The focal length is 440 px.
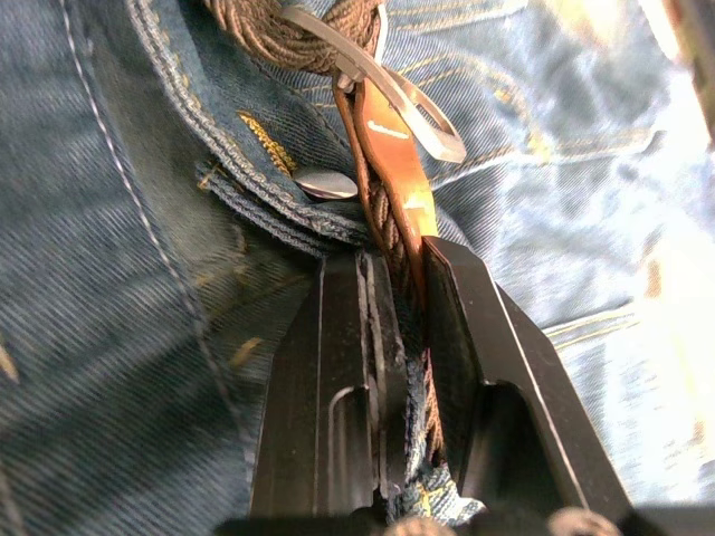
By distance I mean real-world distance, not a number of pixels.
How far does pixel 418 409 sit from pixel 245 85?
82 millimetres

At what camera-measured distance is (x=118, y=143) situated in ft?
0.303

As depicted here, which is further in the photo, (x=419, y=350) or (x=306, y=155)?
(x=306, y=155)

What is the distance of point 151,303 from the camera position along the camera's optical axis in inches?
3.39

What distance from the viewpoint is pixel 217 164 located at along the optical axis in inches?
3.68

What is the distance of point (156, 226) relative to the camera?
9.0cm

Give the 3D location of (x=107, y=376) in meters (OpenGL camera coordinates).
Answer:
(-0.045, -0.020, -0.079)

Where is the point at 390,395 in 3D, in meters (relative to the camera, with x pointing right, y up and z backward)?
(0.005, -0.020, -0.065)

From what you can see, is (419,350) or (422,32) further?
(422,32)

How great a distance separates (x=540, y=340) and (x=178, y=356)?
0.066 metres

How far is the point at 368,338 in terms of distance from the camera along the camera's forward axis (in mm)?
67

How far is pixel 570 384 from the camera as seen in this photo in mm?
61

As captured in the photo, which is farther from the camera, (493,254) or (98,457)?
(493,254)

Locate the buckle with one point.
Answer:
(404, 98)

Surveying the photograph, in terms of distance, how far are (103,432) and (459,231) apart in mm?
90

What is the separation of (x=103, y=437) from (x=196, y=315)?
2.6cm

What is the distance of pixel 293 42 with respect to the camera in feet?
0.314

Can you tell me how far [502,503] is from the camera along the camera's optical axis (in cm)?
6.3
